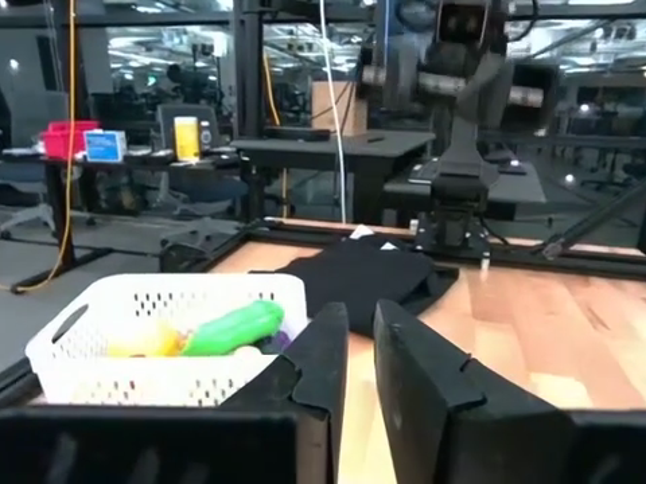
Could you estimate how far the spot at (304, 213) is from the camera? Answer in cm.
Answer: 306.0 cm from the camera.
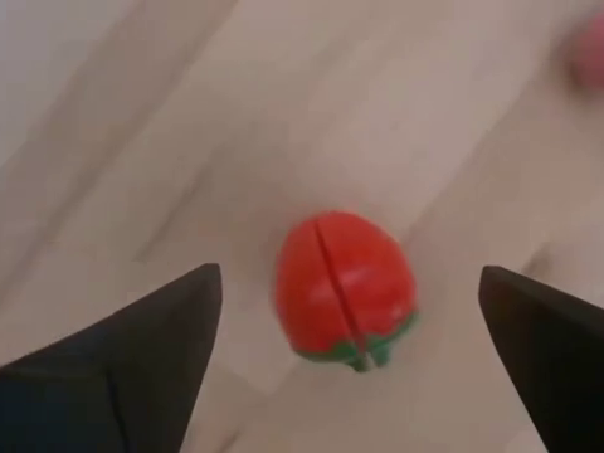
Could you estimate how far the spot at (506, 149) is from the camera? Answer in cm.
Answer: 15.2 cm from the camera.
